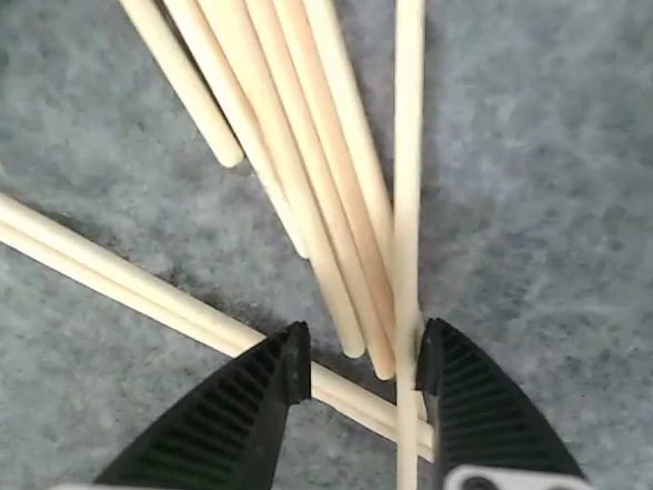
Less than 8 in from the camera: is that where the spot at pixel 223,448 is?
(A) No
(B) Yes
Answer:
(B)
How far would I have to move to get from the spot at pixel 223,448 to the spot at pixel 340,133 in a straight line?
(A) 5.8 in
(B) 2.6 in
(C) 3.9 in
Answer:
(B)
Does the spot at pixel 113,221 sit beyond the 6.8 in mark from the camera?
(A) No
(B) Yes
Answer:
(A)
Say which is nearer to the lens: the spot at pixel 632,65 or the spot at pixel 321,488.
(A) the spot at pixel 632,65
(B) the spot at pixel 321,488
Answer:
(A)
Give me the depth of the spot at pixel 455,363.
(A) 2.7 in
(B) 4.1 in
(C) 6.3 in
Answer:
(B)
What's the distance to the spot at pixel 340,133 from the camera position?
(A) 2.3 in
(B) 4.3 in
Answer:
(B)
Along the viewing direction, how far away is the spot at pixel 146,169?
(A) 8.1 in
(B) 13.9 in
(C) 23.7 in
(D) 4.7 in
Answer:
(D)
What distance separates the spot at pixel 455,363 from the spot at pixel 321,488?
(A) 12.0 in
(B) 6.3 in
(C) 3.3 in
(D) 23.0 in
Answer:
(C)
